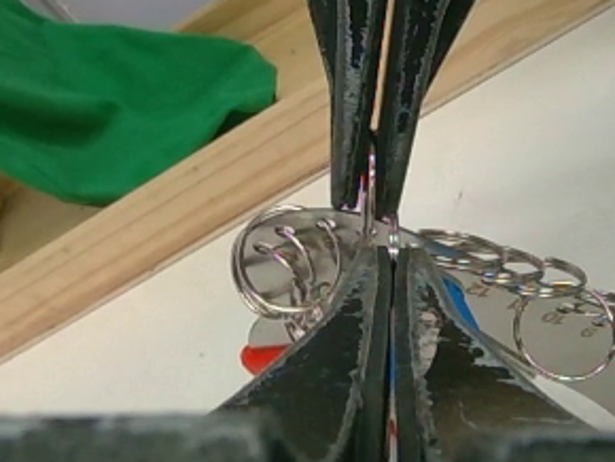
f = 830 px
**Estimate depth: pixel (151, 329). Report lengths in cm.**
52.1 centimeters

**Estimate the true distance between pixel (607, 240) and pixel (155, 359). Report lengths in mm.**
270 millimeters

